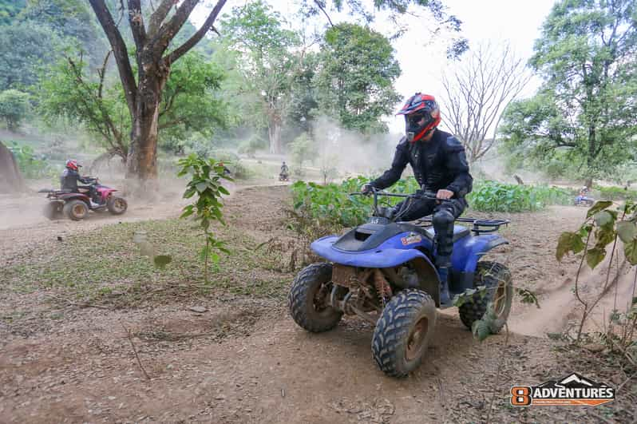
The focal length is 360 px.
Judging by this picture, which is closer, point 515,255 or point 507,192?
point 515,255

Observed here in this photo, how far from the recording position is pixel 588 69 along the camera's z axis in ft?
77.4

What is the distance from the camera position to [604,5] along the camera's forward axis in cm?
2383

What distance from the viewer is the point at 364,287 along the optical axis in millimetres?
2852

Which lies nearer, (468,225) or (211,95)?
(468,225)

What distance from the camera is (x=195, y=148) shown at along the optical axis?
2553cm

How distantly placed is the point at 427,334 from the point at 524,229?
7672 millimetres

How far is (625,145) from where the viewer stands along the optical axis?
73.2 feet

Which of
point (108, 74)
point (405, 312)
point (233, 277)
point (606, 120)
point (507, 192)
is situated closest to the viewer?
point (405, 312)

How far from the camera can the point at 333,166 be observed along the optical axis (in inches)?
1061

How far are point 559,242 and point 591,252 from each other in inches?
7.8

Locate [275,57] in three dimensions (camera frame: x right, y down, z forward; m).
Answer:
(-4.36, -15.80, 37.00)

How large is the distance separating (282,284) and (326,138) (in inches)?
1237

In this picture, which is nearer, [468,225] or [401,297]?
[401,297]

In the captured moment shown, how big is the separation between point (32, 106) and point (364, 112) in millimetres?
26494

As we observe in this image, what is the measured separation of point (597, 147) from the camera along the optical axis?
23500 mm

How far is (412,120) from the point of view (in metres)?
3.35

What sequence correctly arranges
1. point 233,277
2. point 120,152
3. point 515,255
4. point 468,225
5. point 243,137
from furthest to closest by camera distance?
point 243,137 → point 120,152 → point 468,225 → point 515,255 → point 233,277

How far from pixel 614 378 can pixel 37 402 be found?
12.0 feet

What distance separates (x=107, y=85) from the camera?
2233 cm

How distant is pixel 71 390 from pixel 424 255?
105 inches

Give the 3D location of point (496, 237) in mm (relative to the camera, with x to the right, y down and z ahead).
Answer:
(1838, 263, 3734)

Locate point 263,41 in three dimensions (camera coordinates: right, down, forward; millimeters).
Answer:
(-5420, -16932, 35938)
